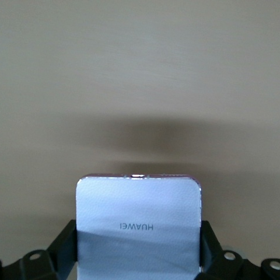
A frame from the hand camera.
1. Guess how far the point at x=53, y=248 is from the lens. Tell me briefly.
The depth at the point at x=53, y=248 is 11.9 centimetres.
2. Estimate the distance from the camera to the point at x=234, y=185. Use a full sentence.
The picture puts the point at x=234, y=185 at a depth of 21.1 centimetres.
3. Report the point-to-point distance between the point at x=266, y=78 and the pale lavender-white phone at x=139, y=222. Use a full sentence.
The distance separating the point at x=266, y=78 and the pale lavender-white phone at x=139, y=222 is roughly 16.1 centimetres.
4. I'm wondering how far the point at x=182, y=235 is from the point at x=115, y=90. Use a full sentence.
The point at x=115, y=90 and the point at x=182, y=235 are 13.3 centimetres apart.
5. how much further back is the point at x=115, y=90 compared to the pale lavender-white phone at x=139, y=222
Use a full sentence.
The point at x=115, y=90 sits deeper in the scene than the pale lavender-white phone at x=139, y=222, by 6.9 centimetres.
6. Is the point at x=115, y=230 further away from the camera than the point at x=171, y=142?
no
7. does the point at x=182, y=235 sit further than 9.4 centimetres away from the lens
yes
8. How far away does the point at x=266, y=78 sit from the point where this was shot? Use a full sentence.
From where the picture was taken, the point at x=266, y=78 is about 19.0 centimetres away.
